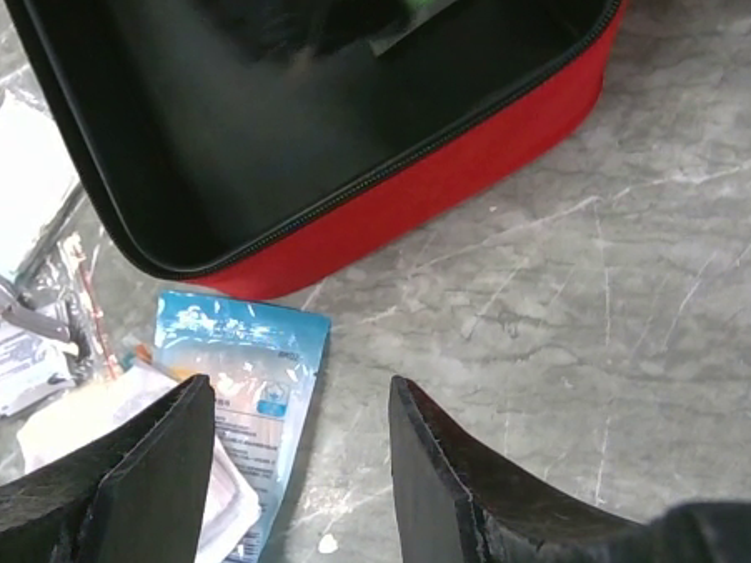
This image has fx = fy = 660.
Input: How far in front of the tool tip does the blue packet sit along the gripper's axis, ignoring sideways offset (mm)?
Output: 114 millimetres
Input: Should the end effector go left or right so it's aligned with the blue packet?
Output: Left
